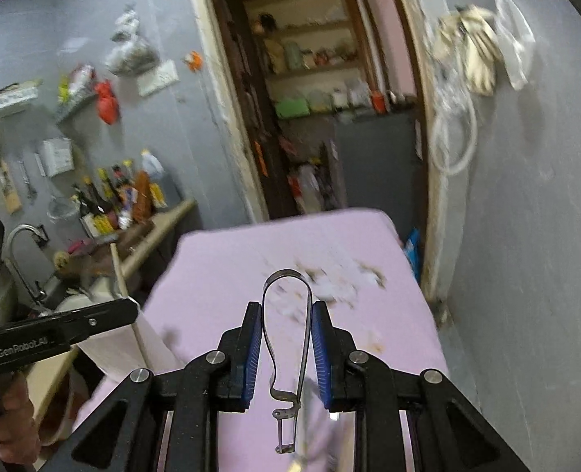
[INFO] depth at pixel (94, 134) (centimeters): 79.9
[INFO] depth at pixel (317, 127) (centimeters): 192.6
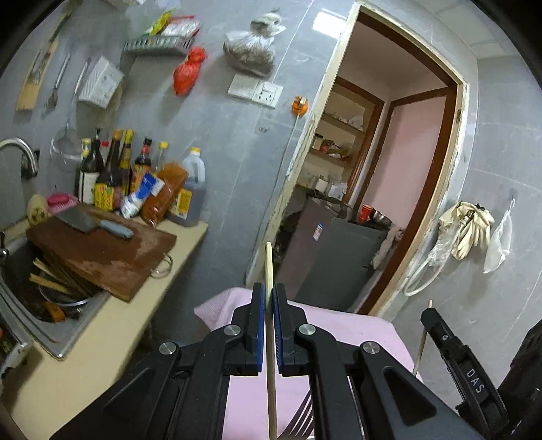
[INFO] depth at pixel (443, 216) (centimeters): 70.6
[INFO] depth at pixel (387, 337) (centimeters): 45.6
